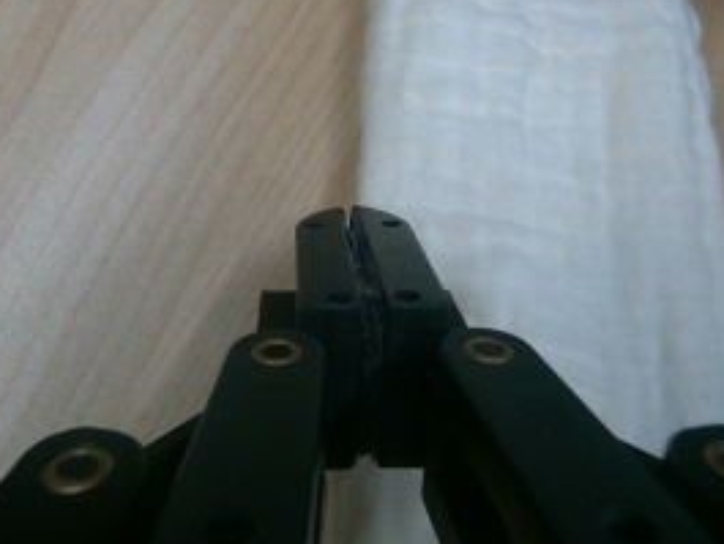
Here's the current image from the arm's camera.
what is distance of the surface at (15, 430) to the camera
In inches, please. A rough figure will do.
around 4 inches
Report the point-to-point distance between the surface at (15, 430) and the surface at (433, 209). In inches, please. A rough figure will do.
around 3 inches
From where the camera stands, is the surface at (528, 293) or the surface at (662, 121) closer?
the surface at (528, 293)
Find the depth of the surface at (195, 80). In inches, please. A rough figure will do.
around 5 inches
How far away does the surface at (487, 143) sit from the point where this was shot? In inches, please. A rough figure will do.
around 5 inches
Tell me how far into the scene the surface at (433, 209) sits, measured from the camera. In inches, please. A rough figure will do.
around 4 inches
